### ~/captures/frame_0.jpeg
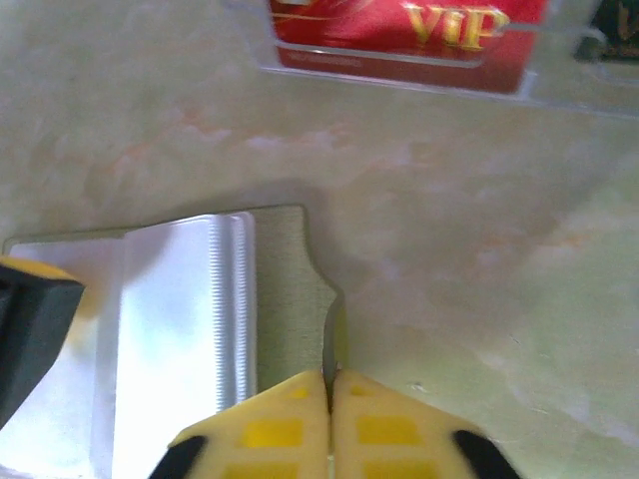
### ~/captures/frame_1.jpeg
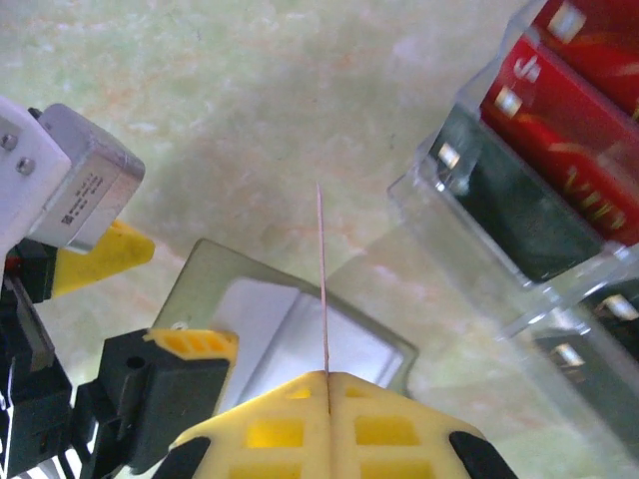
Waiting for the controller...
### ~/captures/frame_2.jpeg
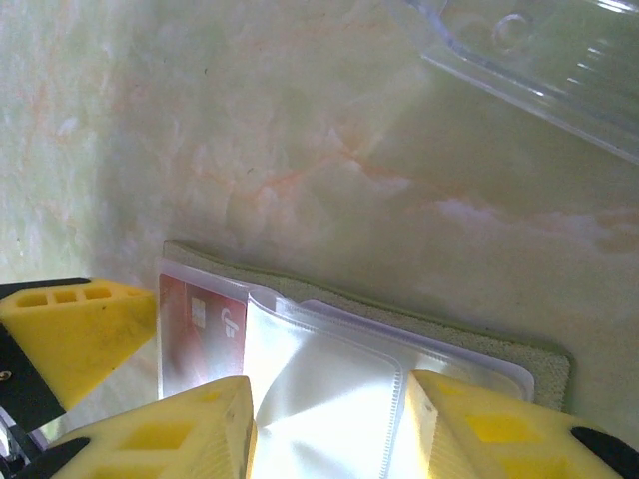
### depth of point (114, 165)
19.9 centimetres.

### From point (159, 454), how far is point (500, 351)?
7.4 centimetres.

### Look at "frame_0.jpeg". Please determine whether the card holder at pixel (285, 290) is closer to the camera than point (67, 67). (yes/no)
Yes.

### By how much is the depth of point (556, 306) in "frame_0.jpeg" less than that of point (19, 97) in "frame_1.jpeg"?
26.2 centimetres.

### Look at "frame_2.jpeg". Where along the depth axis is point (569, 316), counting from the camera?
8.4 centimetres.

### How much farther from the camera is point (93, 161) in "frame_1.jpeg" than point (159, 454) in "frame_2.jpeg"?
6.8 centimetres.

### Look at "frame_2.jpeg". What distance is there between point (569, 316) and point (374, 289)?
4.9 centimetres.

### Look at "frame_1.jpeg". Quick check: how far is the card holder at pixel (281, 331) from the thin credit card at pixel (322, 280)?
4.7 centimetres.

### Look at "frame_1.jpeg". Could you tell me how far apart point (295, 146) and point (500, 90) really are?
14.7 centimetres.

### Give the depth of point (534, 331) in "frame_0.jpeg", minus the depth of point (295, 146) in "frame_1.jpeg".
-15.6 centimetres.

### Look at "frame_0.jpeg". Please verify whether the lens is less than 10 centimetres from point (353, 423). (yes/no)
Yes.

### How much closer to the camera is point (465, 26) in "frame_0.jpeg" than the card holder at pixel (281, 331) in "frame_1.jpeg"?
14.6 centimetres.

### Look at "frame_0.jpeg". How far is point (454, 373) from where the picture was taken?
12.4 centimetres.

